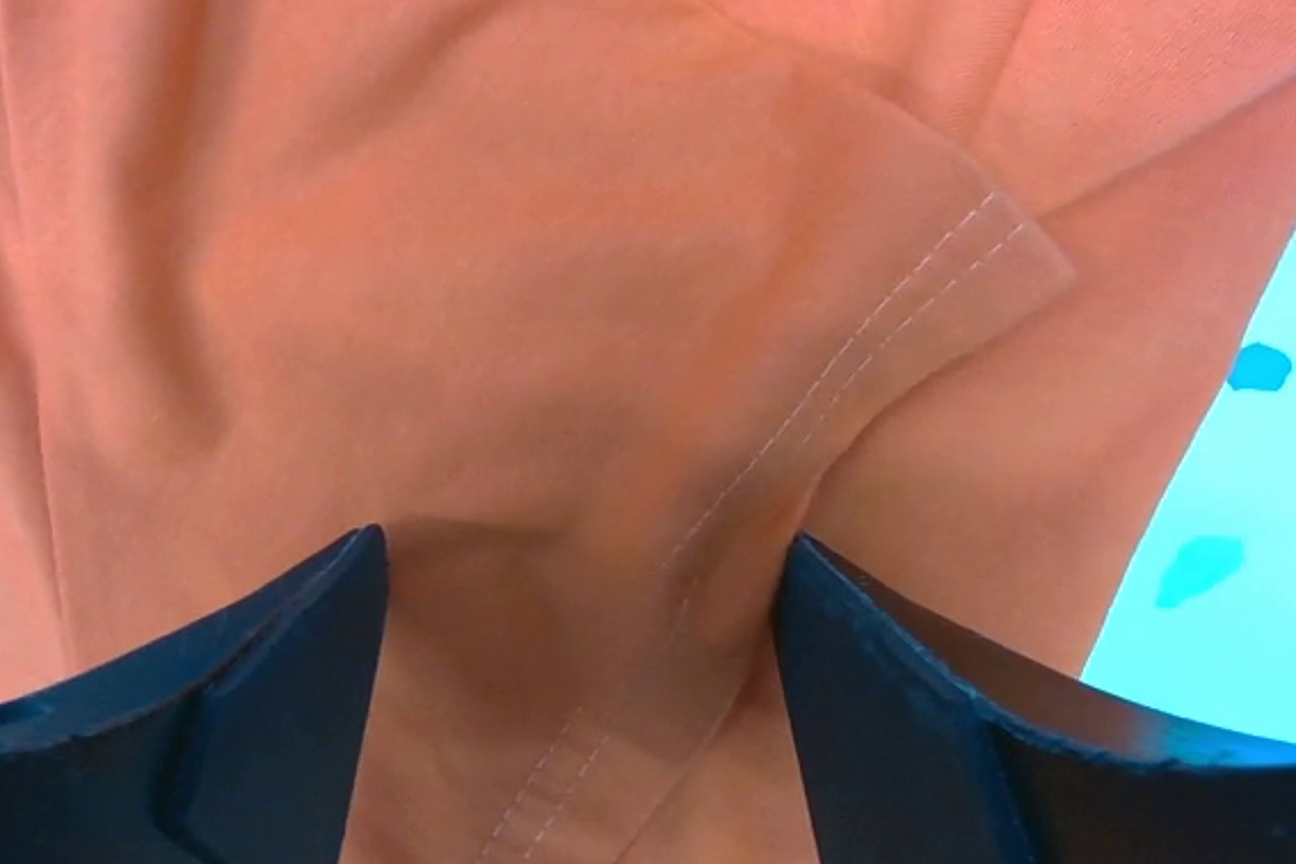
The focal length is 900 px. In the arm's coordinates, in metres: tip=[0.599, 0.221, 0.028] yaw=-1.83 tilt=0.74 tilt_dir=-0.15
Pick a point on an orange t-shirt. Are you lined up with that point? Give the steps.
Orange t-shirt: at (593, 232)
Spot straight below the gripper: (574, 547)
Gap right in the picture ≈ 0.004 m
Gap up in the picture ≈ 0.052 m
Picture right, in the arm's axes = (cos(yaw), sin(yaw)) = (cos(-1.83), sin(-1.83)) = (-0.256, -0.967)
Picture up, in the arm's axes = (-sin(yaw), cos(yaw)) = (0.967, -0.256)
Move = gap right · picture right + gap up · picture up = 0.004 · (-0.256, -0.967) + 0.052 · (0.967, -0.256) = (0.049, -0.017) m
New position = tip + move = (0.599, 0.221) + (0.049, -0.017) = (0.648, 0.204) m
Length of the move = √(0.049² + (-0.017)²) = 0.052 m
Lined up (within 0.02 m)? 0.052 ≥ 0.02, so no
